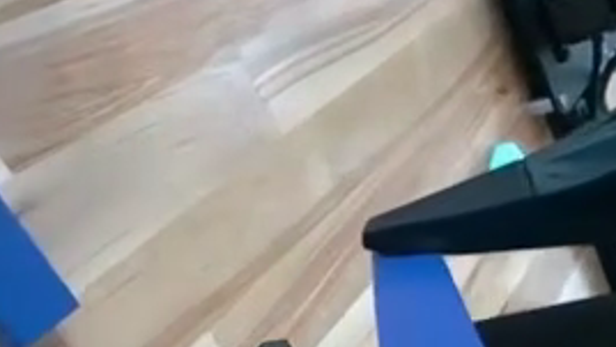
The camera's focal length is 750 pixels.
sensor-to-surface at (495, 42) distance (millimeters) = 520
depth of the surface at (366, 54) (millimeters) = 413
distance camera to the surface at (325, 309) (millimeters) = 356
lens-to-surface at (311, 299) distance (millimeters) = 350
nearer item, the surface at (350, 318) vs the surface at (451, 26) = surface at (350, 318)
